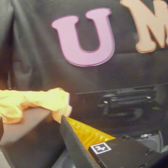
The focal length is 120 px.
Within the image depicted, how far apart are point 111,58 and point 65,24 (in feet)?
0.922

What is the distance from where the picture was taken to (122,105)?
0.549 metres

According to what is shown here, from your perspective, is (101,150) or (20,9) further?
(20,9)

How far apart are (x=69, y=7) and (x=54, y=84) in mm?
460

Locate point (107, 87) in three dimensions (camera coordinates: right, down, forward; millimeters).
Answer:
(108, 19, 551)

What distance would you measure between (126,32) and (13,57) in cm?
60.9

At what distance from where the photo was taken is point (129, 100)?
541mm

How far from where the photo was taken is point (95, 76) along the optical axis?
1.808ft

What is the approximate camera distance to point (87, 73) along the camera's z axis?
0.556m

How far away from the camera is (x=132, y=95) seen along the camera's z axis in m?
0.537

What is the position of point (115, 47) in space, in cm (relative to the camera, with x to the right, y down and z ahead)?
(14.9, -17.1, 50.3)

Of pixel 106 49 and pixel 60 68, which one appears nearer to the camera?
pixel 106 49

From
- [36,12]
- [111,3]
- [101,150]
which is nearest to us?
[101,150]

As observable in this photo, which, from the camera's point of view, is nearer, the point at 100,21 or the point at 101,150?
the point at 101,150

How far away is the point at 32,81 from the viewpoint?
24.38 inches

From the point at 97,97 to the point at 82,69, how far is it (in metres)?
0.163

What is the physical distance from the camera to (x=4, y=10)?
0.459m

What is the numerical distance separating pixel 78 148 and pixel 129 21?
568 millimetres

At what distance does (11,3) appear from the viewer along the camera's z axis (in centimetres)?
48.0

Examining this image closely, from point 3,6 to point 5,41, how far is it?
0.279m

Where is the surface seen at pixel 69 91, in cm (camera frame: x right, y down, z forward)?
(-7.2, 4.4, 59.8)

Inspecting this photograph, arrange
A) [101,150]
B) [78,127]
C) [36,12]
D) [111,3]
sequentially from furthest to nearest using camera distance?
1. [36,12]
2. [111,3]
3. [78,127]
4. [101,150]

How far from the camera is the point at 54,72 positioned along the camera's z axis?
590mm
